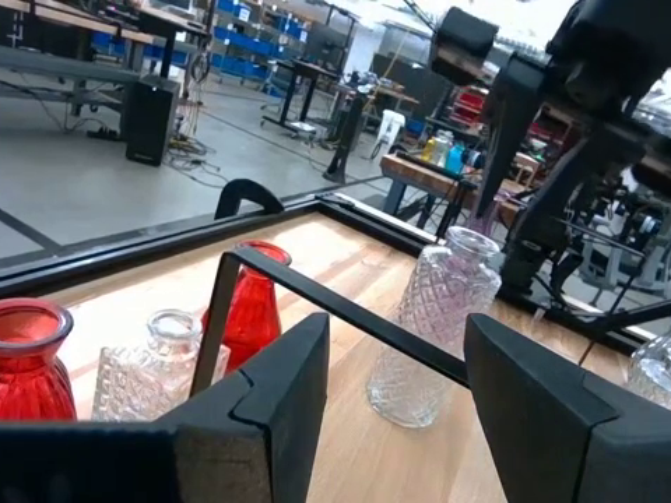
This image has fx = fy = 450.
How far is the spot at (221, 122) from where the picture was taken?
A. 29.5 feet
B. 4.1 feet
C. 15.3 feet
D. 8.0 feet
C

Give me the depth of the spot at (84, 59).
A. 10.4 feet
B. 47.5 feet
C. 22.3 feet
A

Give me the depth of the spot at (62, 246).
A. 6.3 feet
B. 12.2 feet
A

